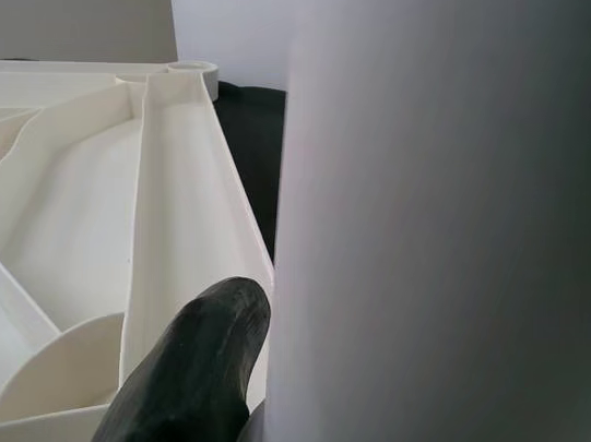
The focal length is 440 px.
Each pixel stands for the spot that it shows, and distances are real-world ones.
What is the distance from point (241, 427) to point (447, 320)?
0.042m

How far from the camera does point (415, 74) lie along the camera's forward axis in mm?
48

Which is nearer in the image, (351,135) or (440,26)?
(440,26)

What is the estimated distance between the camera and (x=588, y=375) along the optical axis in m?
0.051

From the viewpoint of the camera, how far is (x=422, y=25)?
5.5 centimetres

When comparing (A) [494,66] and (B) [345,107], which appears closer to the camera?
(A) [494,66]

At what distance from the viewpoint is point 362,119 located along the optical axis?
0.247 ft

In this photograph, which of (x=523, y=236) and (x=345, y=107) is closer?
(x=523, y=236)

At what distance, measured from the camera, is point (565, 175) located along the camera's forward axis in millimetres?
42

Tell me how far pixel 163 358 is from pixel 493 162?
0.163 ft

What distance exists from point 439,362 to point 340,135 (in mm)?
50

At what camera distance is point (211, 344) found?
64 millimetres

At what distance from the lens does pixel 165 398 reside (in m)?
0.063

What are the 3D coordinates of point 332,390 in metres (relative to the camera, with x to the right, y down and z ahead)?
(0.005, 0.021, 0.055)

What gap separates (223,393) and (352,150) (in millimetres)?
45

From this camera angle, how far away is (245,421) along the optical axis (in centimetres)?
7.3

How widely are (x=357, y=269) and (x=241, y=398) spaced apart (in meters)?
0.036

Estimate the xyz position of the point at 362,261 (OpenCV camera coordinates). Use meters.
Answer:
(0.008, 0.005, 0.051)

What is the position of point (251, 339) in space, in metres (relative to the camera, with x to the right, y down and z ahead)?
(-0.007, 0.020, 0.074)

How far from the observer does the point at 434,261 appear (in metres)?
0.047

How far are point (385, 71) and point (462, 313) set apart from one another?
3.7 centimetres
